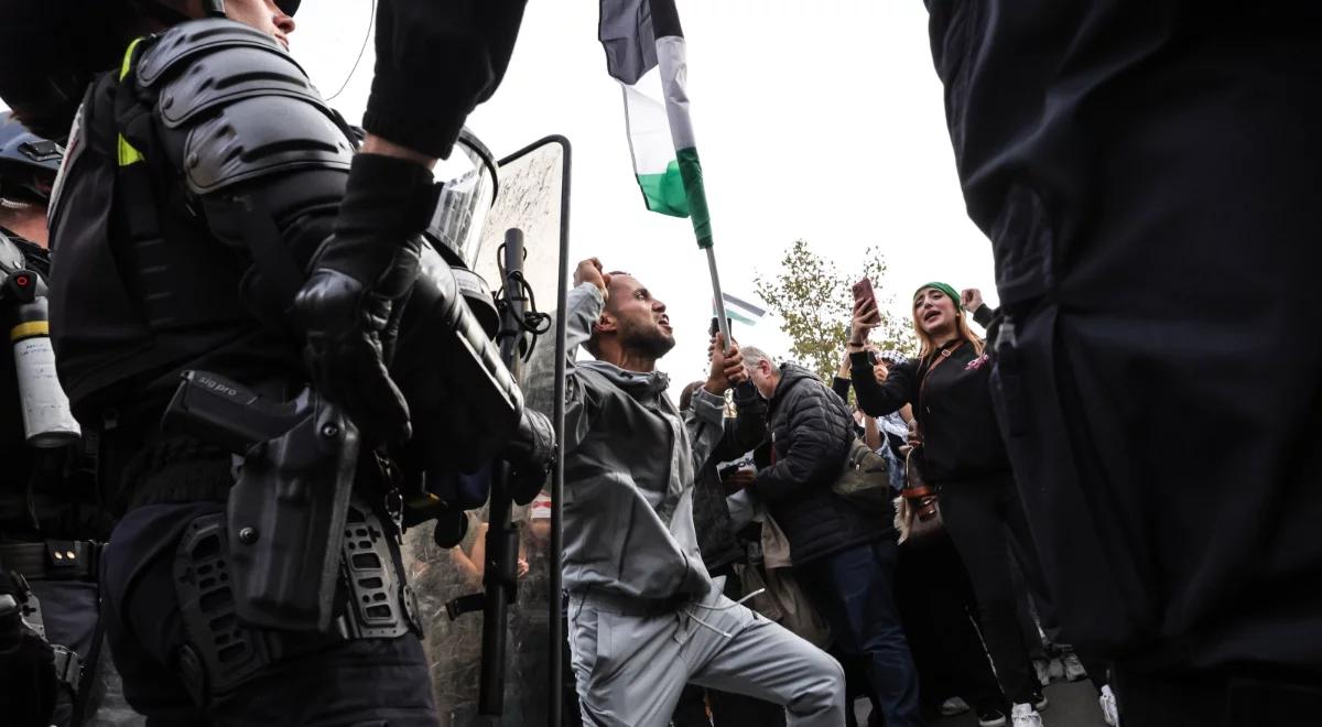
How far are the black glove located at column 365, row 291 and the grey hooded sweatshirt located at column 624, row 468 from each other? I get 4.8 feet.
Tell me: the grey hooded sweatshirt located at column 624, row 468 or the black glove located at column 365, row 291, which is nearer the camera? The nearer one is the black glove.
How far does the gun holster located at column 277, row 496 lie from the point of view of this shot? The camera is 5.6 feet from the gun holster located at column 277, row 496.
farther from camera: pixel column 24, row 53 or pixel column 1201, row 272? Pixel column 24, row 53.
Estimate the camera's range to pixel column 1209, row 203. 4.8 feet.
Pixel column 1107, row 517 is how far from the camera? 4.9 feet from the camera.
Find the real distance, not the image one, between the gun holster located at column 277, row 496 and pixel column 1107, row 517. I get 2.9 feet.
